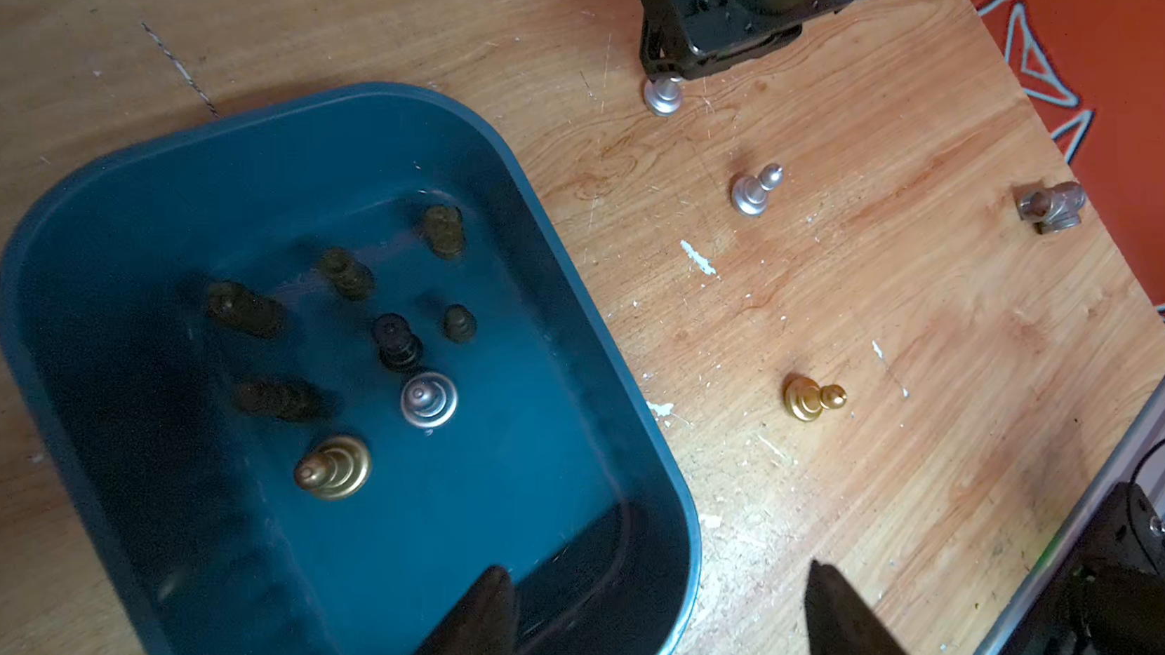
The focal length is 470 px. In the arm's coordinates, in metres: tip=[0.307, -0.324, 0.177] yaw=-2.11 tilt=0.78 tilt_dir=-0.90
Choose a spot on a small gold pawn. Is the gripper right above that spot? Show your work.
Small gold pawn: pixel (810, 396)
Spot straight below the gripper: (554, 504)
Gap right in the picture ~ 0.148 m
Gap up in the picture ~ 0.053 m
Picture right, in the arm's axes = (cos(yaw), sin(yaw)) = (cos(-2.11), sin(-2.11)) = (-0.513, -0.858)
Picture up, in the arm's axes = (-sin(yaw), cos(yaw)) = (0.858, -0.513)
Move = gap right * picture right + gap up * picture up = 0.148 * (-0.513, -0.858) + 0.053 * (0.858, -0.513) = (-0.030, -0.154) m
New position = tip + move = (0.307, -0.324) + (-0.030, -0.154) = (0.277, -0.478) m
Distance to move = sqrt((-0.030)**2 + (-0.154)**2) = 0.157 m
Lined up (within 0.02 m)? 0.157 >= 0.02, so no
